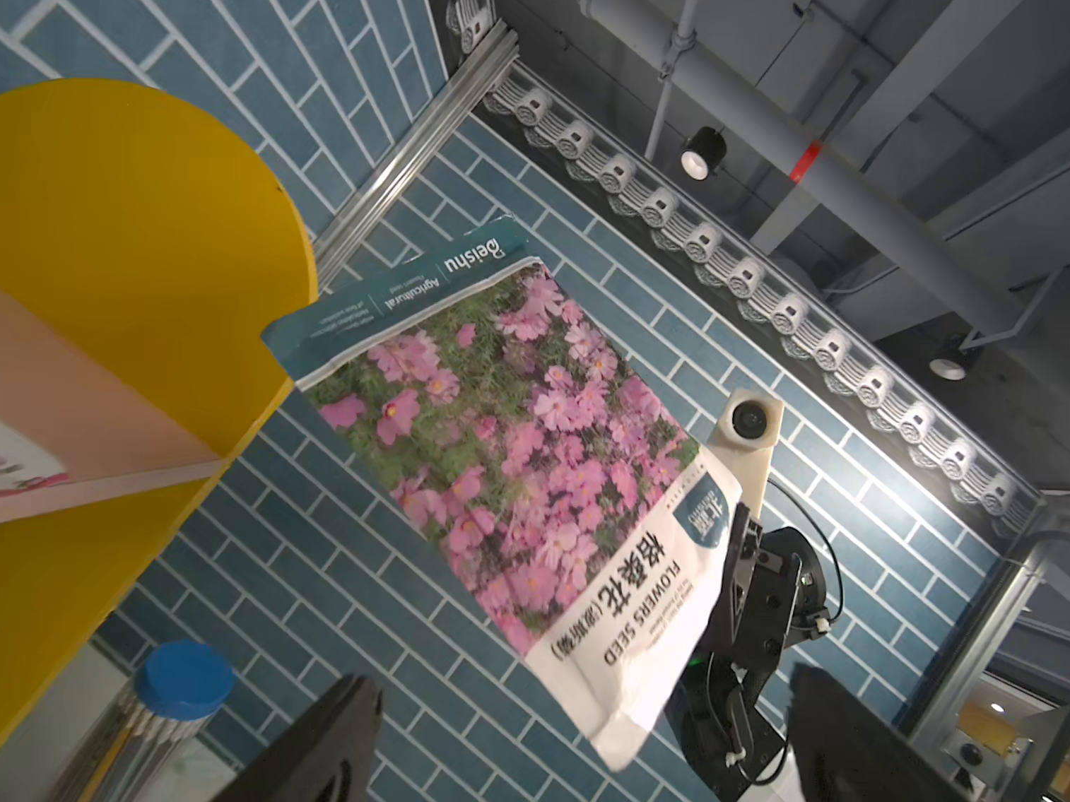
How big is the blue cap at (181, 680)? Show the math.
Actual size ≈ 6.6 cm
Edges: (148, 656), (218, 707)
Size in pixels = √((218 - 148)² + (707 - 656)²) = 87 px
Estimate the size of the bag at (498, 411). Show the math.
Actual size ≈ 16.2 cm
Edges: (385, 272), (693, 649)
Size in pixels = √((693 - 385)² + (649 - 272)²) = 487 px
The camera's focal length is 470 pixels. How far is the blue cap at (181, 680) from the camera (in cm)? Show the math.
Distance = focal length × actual size / size in pixels = 470 × 6.6 / 87 = 35.7 cm
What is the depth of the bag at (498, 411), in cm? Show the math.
Distance = focal length × actual size / size in pixels = 470 × 16.2 / 487 = 15.6 cm
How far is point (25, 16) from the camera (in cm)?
30.3
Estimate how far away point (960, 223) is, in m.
2.06
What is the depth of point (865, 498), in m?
0.68
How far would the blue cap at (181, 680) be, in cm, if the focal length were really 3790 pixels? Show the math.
Distance = focal length × actual size / size in pixels = 3790 × 6.6 / 87 = 287.5 cm
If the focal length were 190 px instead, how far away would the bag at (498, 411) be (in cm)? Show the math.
Distance = focal length × actual size / size in pixels = 190 × 16.2 / 487 = 6.3 cm
